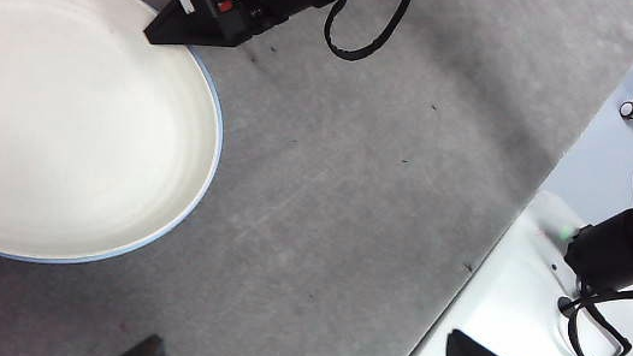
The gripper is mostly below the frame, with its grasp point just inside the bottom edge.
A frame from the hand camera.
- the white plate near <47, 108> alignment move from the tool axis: left 15.6 centimetres, up 1.7 centimetres
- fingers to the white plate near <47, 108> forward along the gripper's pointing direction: 22.5 centimetres
